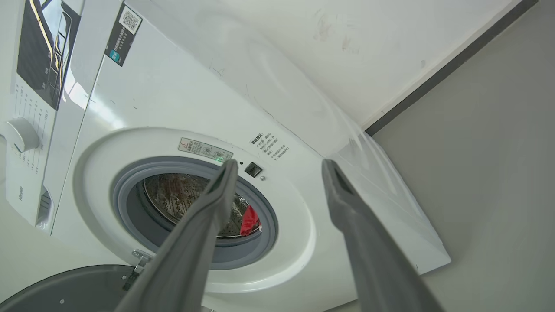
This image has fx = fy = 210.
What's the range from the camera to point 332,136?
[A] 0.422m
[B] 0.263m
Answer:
[A] 0.422m
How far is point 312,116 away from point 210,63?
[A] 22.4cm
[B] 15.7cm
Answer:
[A] 22.4cm
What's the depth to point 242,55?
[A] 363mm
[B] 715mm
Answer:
[A] 363mm
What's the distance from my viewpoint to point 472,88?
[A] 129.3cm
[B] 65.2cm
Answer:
[B] 65.2cm
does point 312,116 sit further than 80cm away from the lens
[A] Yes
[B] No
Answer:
[B] No
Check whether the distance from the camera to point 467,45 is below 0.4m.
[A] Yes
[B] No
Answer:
[B] No
